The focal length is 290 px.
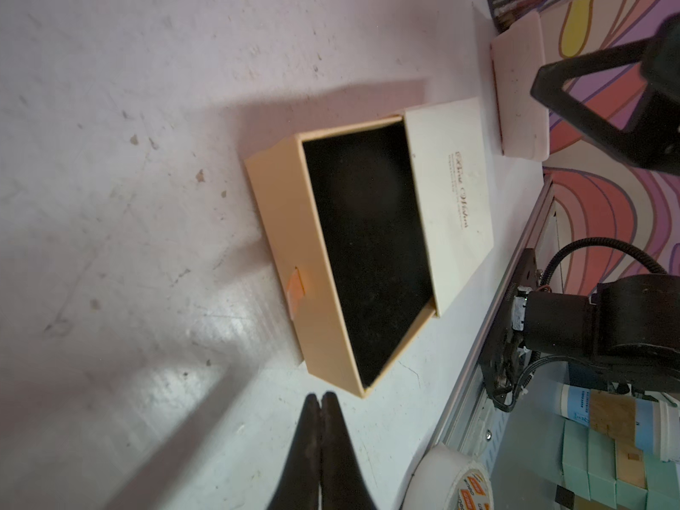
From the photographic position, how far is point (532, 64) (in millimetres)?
260

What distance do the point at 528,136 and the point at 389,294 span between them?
0.263 meters

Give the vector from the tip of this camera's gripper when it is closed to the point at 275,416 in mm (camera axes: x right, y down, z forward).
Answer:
(-19, 14, 22)

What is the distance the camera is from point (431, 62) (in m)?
0.206

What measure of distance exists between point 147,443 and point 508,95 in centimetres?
36.9

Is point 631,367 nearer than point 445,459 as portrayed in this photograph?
No

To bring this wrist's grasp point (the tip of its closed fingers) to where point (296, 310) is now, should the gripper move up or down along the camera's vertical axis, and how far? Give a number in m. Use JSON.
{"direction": "up", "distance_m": 0.029}

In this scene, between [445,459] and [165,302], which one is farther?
[445,459]

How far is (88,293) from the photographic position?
71 millimetres

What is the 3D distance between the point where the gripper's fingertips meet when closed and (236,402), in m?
0.032

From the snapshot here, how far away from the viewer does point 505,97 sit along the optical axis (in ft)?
0.981

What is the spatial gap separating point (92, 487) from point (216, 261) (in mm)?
67

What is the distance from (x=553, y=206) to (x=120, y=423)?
65.2 centimetres

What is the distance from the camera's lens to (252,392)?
11.0 cm

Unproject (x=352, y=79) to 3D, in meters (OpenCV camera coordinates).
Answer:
(0.006, -0.084, 0.145)

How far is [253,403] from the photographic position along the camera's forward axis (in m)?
0.110

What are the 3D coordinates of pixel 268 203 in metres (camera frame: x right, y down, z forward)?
(-0.026, -0.017, 0.099)

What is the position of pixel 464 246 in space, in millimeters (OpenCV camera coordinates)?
(69, -5, 167)

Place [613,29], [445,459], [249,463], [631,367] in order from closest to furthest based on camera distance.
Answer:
1. [249,463]
2. [445,459]
3. [631,367]
4. [613,29]

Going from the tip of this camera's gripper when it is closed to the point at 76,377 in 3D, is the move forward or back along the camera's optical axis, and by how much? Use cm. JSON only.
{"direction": "back", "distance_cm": 2.6}

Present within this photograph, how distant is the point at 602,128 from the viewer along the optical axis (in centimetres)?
18.6

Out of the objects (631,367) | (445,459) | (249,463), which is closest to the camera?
(249,463)

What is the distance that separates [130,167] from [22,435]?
2.67 inches

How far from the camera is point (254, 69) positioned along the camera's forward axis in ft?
0.339

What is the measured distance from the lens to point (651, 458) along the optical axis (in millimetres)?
544

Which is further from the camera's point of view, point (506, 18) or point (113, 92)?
point (506, 18)

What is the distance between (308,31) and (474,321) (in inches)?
10.12
